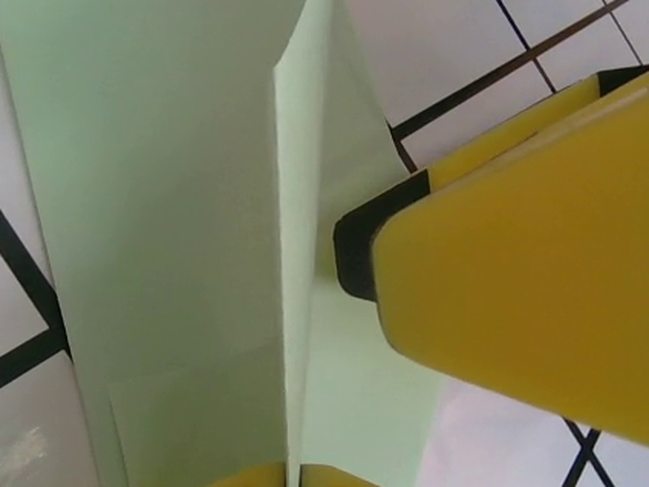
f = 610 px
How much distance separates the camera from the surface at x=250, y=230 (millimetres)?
Approximately 123 mm.
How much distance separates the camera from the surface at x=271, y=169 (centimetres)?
I'd estimate 13.2 cm.
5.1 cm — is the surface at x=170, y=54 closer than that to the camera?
nope
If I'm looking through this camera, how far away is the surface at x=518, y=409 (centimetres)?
15.5 cm, roughly.
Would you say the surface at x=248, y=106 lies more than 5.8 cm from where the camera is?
yep
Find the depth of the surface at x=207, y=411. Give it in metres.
I'd estimate 0.103 m.
